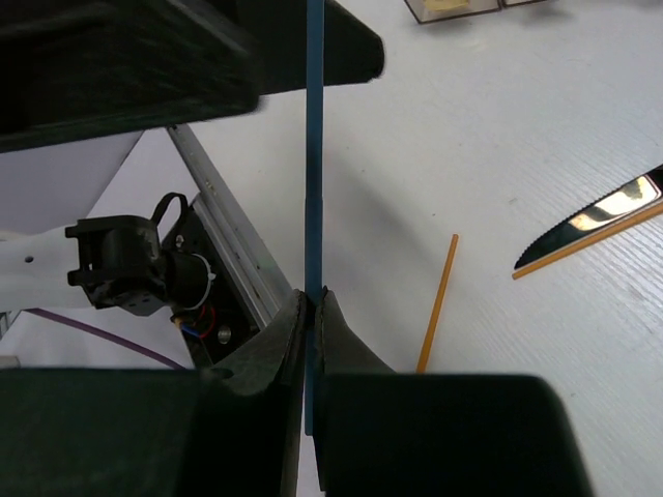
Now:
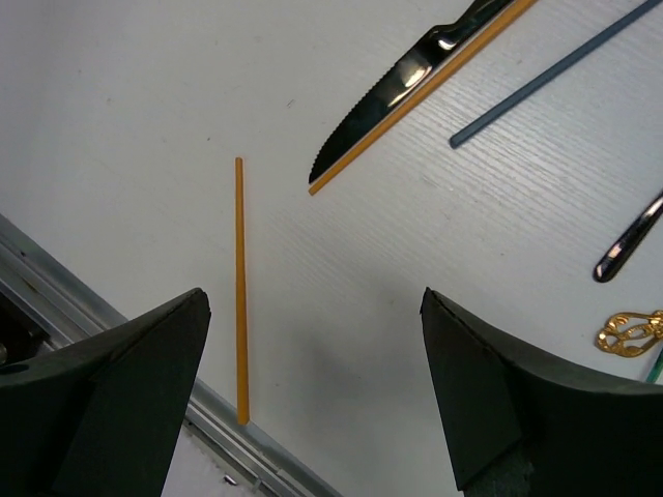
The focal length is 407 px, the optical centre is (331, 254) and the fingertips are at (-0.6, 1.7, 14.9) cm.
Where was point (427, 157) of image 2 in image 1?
[639, 272]
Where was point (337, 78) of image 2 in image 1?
[561, 188]
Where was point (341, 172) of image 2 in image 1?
[546, 266]
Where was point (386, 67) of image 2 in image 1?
[612, 187]
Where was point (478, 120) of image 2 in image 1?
out of view
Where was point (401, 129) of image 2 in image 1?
[616, 242]
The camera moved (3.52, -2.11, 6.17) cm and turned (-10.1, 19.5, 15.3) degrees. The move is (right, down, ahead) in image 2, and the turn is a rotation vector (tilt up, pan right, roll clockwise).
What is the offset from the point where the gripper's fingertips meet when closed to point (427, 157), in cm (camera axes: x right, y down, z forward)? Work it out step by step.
In image 1: (639, 272)
Lens distortion: small, but there's too little parallax to triangulate reliably
Depth by eye ≈ 24.6 cm
Right of the camera = (x - centre x) · depth / focal length = (427 - 331) · 24.6 / 407 = 5.8 cm
Down from the camera = (y - centre y) · depth / focal length = (157 - 254) · 24.6 / 407 = -5.9 cm
Offset = (right, down, depth) - fingertips = (5.8, -5.9, 24.6) - (-0.6, 1.7, 14.9) = (6.4, -7.6, 9.7) cm
Between the fingers? no
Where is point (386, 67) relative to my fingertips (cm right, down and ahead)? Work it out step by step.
In image 1: (612, 187)
Lens distortion: small, but there's too little parallax to triangulate reliably
Depth by eye ≈ 24.7 cm
Right of the camera = (x - centre x) · depth / focal length = (386 - 331) · 24.7 / 407 = 3.3 cm
Down from the camera = (y - centre y) · depth / focal length = (67 - 254) · 24.7 / 407 = -11.3 cm
Offset = (right, down, depth) - fingertips = (3.3, -11.3, 24.7) - (-0.6, 1.7, 14.9) = (3.9, -13.0, 9.8) cm
Between the fingers? no
